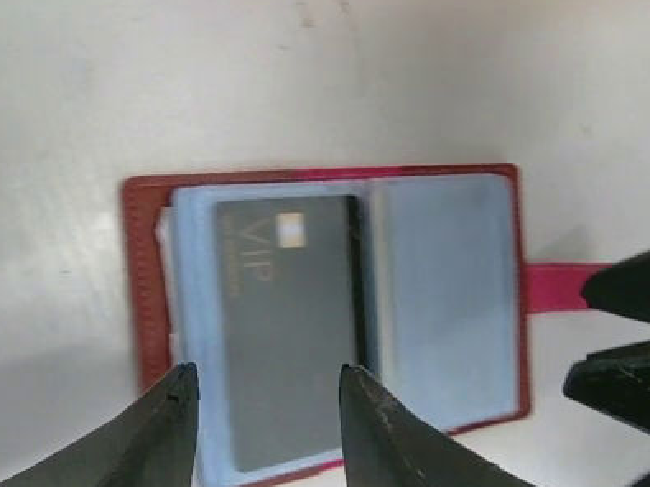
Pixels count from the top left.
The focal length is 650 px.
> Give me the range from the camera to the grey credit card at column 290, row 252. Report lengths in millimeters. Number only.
210
